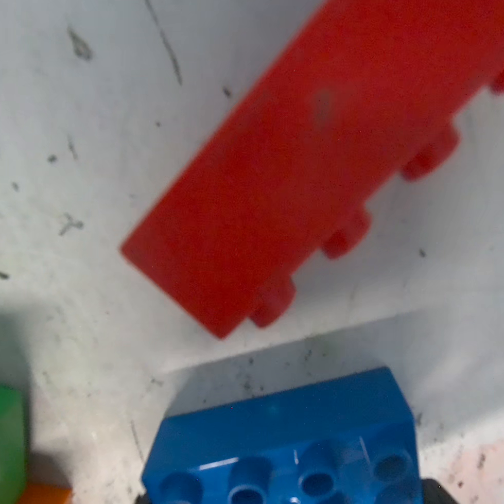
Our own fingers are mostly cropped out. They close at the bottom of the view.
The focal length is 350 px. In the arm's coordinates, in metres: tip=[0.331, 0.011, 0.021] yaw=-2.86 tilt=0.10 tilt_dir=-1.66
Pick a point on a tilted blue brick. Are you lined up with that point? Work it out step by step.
Tilted blue brick: pixel (283, 461)
Where the gripper would land: (286, 495)
Offset right in the picture ≈ -0.002 m
Offset up in the picture ≈ 0.019 m
Picture right, in the arm's axes = (cos(yaw), sin(yaw)) = (cos(-2.86), sin(-2.86)) = (-0.961, -0.278)
Picture up, in the arm's axes = (-sin(yaw), cos(yaw)) = (0.278, -0.961)
Move = offset right · picture right + offset up · picture up = -0.002 · (-0.961, -0.278) + 0.019 · (0.278, -0.961) = (0.007, -0.018) m
New position = tip + move = (0.331, 0.011) + (0.007, -0.018) = (0.338, -0.007) m
Length of the move = √(0.007² + (-0.018)²) = 0.019 m
Lined up (within 0.02 m)? 0.019 < 0.02, so yes
